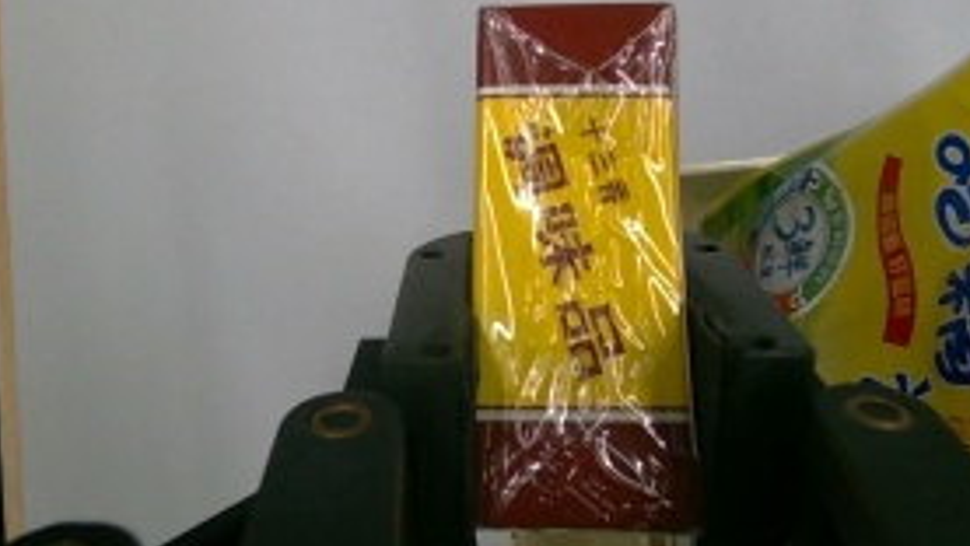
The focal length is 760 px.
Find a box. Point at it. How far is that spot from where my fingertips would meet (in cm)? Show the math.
Where the fingertips would meet: at (556, 286), depth ≈ 11.2 cm
Box: at (579, 264), depth ≈ 8.9 cm
Forward = object depth - fingertip depth = 8.9 - 11.2 = -2.3 cm
Right of the fingertips ≈ 0.1 cm
Down from the fingertips ≈ -0.4 cm
Total distance = √(forward² + right² + down²) = √((-2.3)² + 0.1² + (-0.4)²) = 2.3 cm
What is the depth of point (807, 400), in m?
0.07
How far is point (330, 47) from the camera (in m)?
0.28
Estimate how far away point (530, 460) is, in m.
0.09
